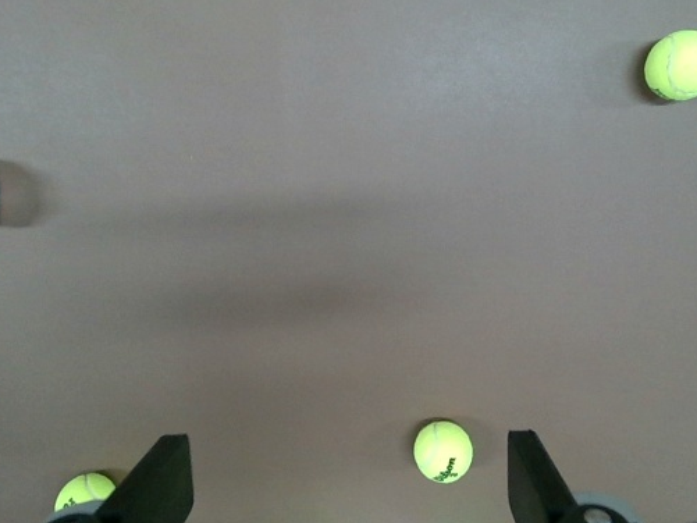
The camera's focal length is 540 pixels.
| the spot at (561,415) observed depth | 640 mm |
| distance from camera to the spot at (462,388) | 643 mm |
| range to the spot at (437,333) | 629 mm |
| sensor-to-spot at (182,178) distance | 613 mm |
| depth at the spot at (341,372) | 653 mm |
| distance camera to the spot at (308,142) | 589 mm |
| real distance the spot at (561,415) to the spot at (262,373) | 366 mm |
